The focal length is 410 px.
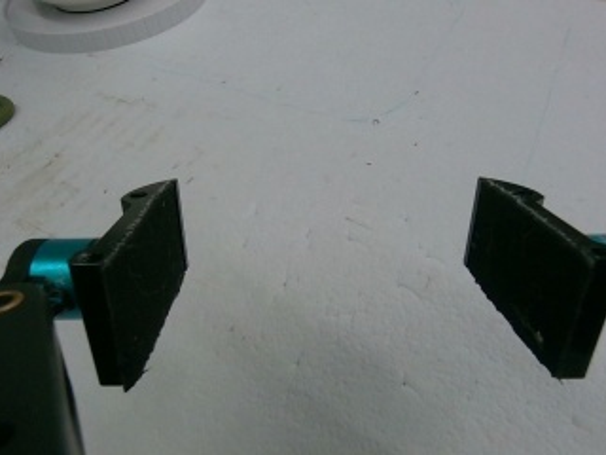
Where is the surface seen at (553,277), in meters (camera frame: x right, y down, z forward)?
(0.048, 0.010, 0.079)

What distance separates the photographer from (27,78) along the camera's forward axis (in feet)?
0.930

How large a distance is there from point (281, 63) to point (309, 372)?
0.204 m

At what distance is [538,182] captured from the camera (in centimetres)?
19.2

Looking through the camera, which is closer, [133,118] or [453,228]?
[453,228]

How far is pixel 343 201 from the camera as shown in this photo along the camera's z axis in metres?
0.193

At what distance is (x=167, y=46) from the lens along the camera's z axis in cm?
29.7

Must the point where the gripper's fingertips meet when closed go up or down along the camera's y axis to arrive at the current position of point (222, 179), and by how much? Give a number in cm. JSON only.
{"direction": "up", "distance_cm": 3.1}

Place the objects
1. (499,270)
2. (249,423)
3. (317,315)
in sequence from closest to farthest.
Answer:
(499,270) < (249,423) < (317,315)

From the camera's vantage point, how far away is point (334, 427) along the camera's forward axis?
0.438ft

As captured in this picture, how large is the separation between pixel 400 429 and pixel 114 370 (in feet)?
0.311

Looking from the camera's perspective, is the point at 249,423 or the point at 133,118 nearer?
the point at 249,423

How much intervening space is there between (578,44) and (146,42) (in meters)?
0.294

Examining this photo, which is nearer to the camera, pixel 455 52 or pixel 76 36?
pixel 455 52

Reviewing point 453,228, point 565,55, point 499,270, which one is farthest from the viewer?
point 565,55

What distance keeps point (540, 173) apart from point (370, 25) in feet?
0.549

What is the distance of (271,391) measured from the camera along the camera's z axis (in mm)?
142

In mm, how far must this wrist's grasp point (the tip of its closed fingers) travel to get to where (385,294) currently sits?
59

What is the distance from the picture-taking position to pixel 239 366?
148 millimetres

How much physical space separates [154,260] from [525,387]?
4.93 inches

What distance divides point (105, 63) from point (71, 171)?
0.370 feet

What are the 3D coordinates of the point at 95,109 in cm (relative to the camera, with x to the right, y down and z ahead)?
(-13.1, -7.5, 25.5)

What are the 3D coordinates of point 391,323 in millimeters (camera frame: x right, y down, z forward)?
(33, 36, 155)

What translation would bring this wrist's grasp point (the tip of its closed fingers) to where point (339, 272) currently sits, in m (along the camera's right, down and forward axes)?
(0.009, 0.012, 0.057)

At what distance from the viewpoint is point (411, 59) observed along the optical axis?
0.865ft

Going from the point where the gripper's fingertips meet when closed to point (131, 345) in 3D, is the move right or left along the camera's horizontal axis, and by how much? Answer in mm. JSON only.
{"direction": "left", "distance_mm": 40}

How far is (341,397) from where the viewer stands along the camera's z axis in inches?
5.48
